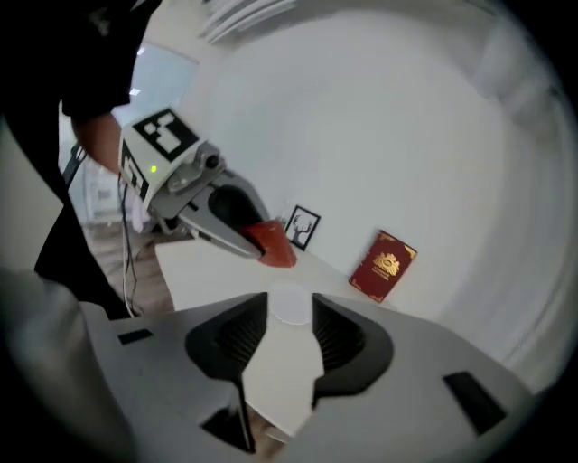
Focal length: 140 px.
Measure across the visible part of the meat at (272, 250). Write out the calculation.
Physical size ≈ 5.6 cm
Endpoints: (259, 222), (280, 267)
Size in pixels = √((280 - 259)² + (267 - 222)²) = 50 px
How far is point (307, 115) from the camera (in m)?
0.639
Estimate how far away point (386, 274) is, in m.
0.483
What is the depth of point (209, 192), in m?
0.135
